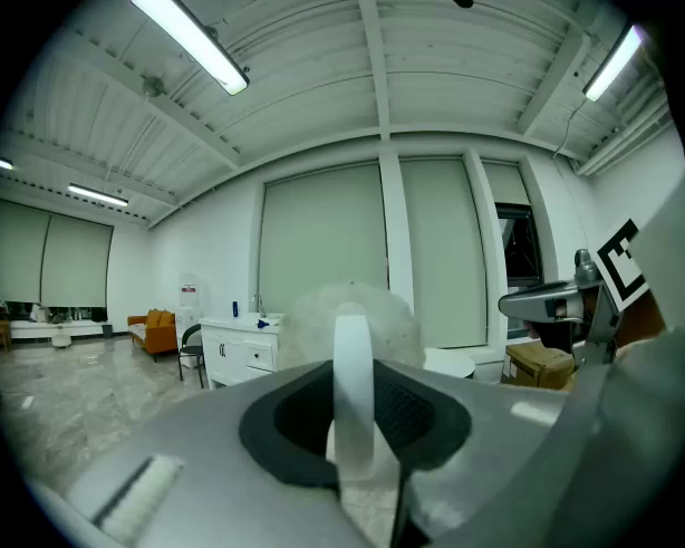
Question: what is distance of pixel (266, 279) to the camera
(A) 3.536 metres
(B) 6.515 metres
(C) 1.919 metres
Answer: C

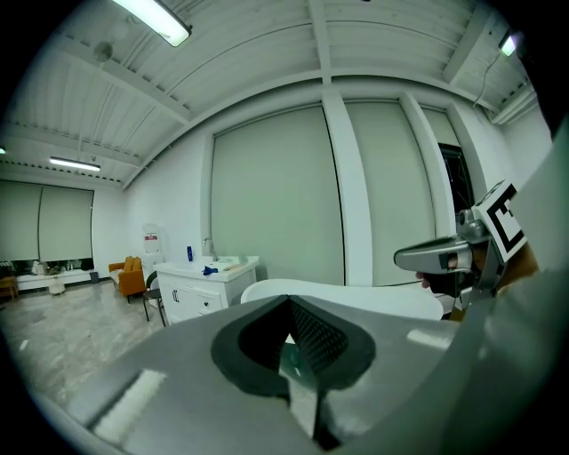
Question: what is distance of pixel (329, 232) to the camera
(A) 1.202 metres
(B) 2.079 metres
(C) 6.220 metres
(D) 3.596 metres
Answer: A

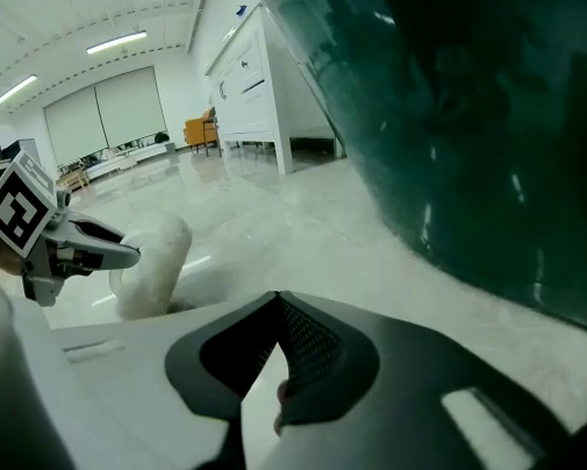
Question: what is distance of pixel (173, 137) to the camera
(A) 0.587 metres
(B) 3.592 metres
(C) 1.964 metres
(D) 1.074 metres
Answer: B

